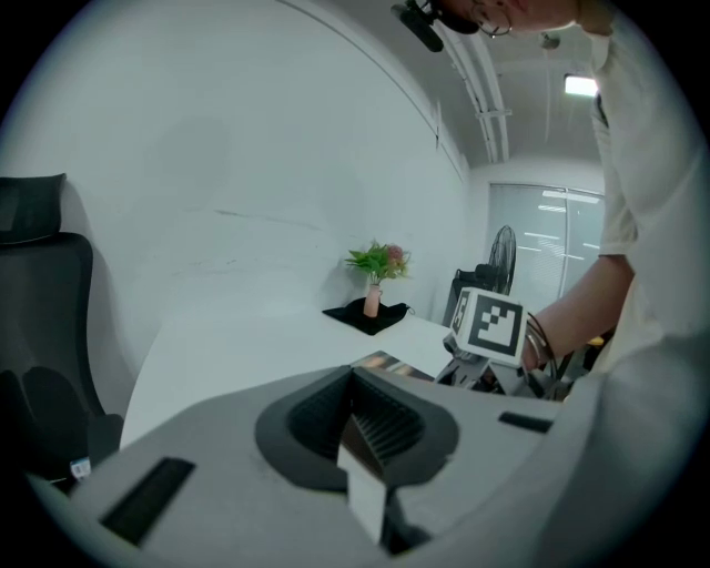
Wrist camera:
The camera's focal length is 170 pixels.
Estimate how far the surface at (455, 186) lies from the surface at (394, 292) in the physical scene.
1494mm
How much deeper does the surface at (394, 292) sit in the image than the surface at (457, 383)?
850mm
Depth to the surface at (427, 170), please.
1037mm
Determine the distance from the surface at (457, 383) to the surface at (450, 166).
1996mm
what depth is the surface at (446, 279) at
1740mm
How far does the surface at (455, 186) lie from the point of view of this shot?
1517mm
